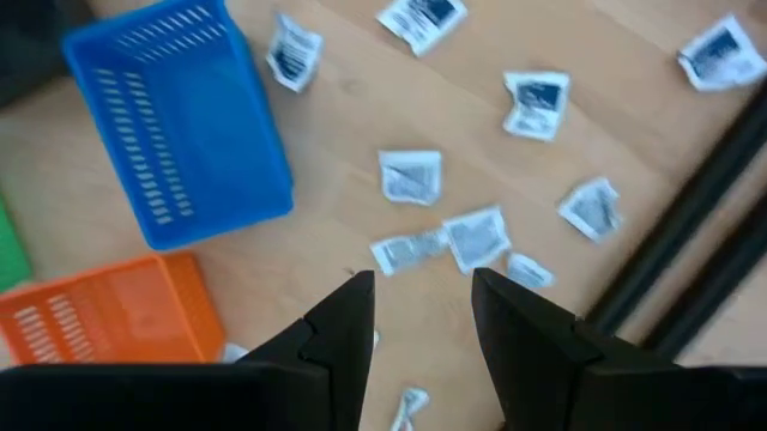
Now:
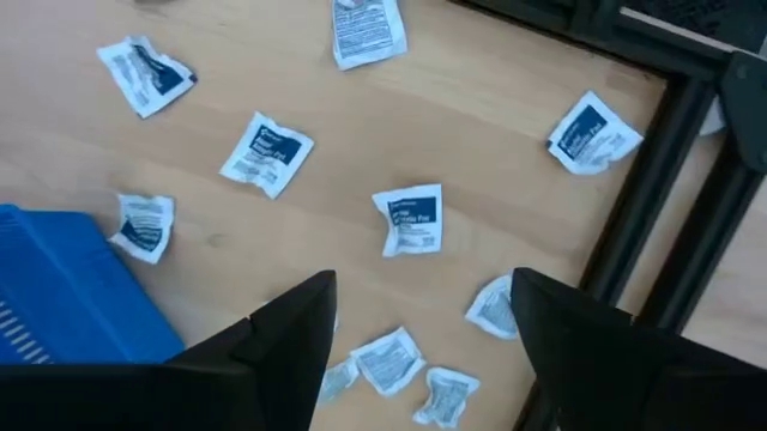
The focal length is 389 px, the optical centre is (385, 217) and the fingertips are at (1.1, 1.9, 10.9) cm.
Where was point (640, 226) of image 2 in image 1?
[740, 159]
